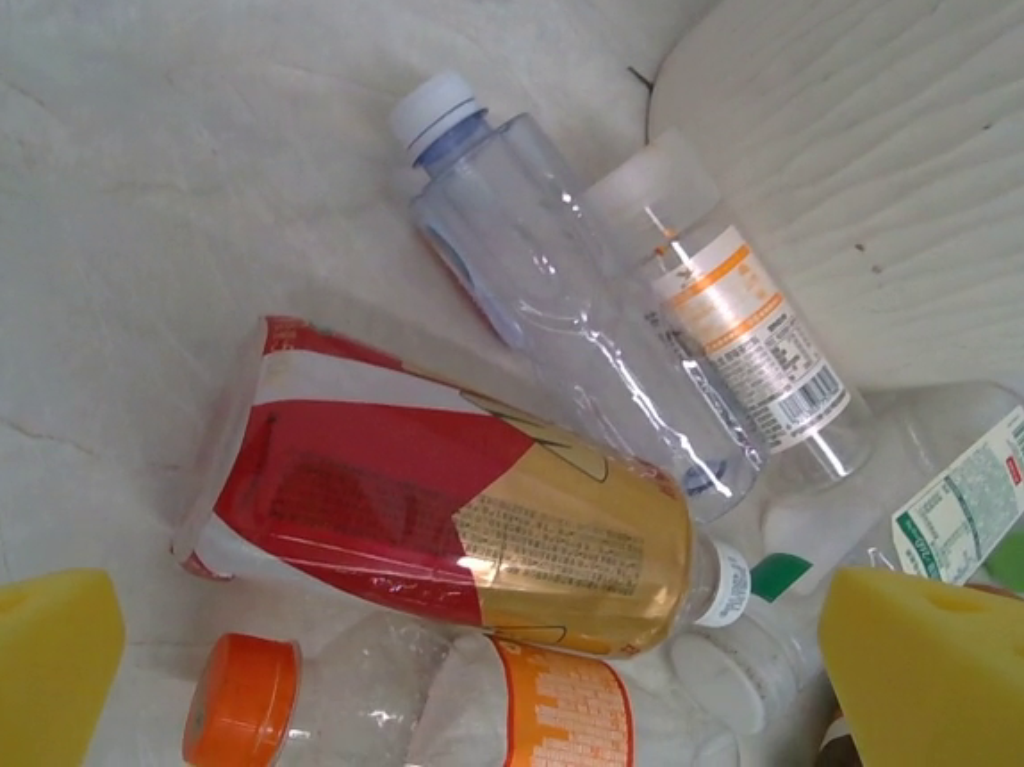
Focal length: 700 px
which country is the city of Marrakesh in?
Marrakesh is in Morocco.
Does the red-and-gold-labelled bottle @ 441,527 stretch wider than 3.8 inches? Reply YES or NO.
NO
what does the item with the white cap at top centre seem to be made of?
It seems to be made of clear plastic.
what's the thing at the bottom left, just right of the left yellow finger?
It's a clear bottle with an orange cap.
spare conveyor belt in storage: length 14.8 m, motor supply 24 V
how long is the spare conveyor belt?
14.8 m
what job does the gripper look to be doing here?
It looks to be picking up or sorting empty drinks containers.
